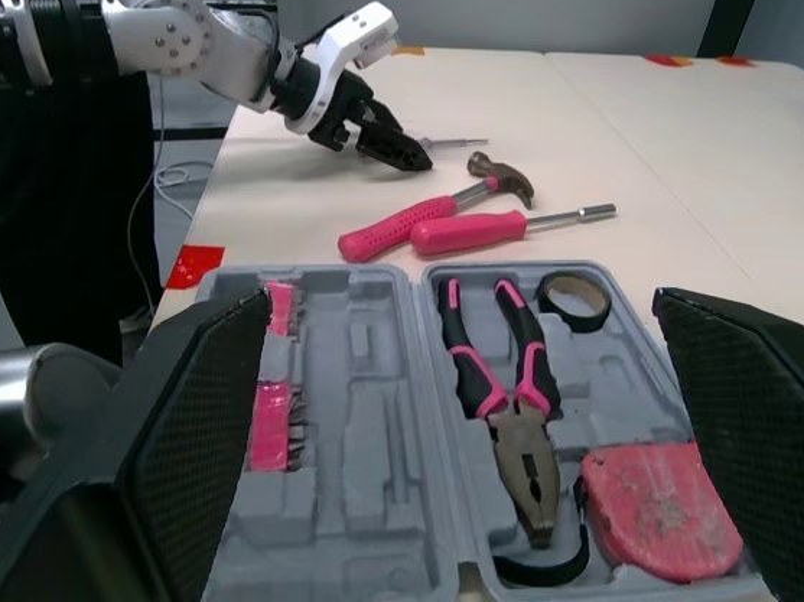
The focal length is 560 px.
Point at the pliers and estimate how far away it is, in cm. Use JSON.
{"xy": [524, 454], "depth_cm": 24.6}
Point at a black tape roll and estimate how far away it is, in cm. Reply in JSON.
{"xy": [579, 285], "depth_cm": 34.5}
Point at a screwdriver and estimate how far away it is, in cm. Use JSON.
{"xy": [445, 234], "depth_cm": 38.3}
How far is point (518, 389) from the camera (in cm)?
27.2
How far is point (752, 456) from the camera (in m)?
0.074
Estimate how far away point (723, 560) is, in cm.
21.2
